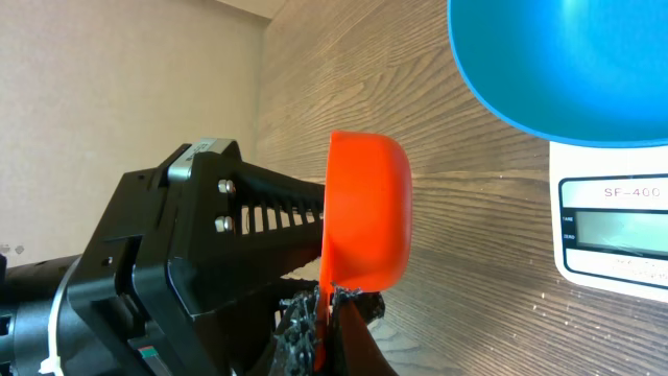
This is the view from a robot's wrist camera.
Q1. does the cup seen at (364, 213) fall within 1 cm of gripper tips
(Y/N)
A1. N

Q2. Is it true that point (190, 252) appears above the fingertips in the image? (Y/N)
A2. Y

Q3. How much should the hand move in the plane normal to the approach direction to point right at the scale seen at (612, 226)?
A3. right 14.9 cm, down 2.2 cm

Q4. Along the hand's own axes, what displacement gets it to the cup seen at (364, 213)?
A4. right 1.0 cm, up 2.3 cm, forward 1.5 cm

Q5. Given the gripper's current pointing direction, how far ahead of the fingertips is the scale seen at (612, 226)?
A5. 8.3 cm

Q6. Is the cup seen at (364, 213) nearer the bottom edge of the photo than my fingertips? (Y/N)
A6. N

